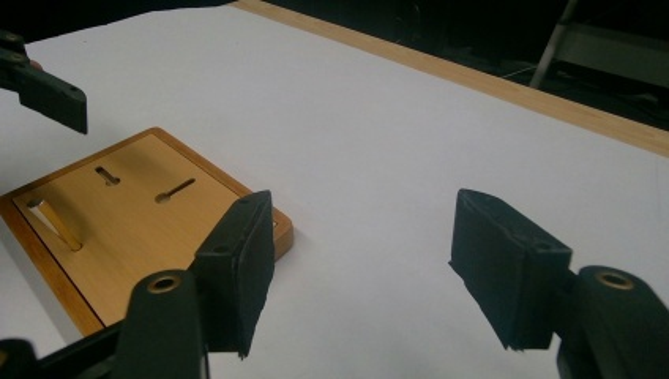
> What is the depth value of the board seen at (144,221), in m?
Looks like 0.217 metres.
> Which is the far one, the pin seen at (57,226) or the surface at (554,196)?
The surface at (554,196) is more distant.
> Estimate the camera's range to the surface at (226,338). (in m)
0.070 metres or so.
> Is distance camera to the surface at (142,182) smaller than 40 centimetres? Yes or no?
yes
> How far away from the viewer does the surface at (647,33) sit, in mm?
I'd say 1253 millimetres.
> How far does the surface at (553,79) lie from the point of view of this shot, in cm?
Roughly 160.0 centimetres from the viewpoint.
